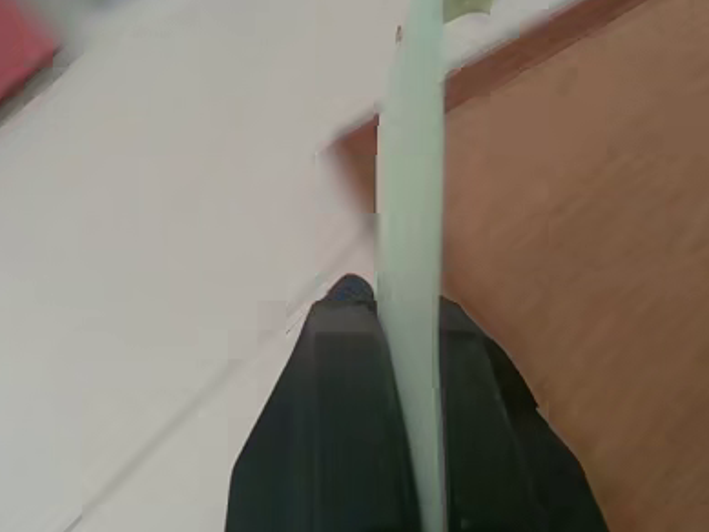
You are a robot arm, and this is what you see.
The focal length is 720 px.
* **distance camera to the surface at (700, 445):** 17.5 centimetres.
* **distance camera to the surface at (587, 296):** 20.6 centimetres.
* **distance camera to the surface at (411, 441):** 6.9 centimetres.
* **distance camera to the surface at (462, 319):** 7.6 centimetres.
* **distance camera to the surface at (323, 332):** 7.4 centimetres.
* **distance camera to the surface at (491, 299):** 21.7 centimetres.
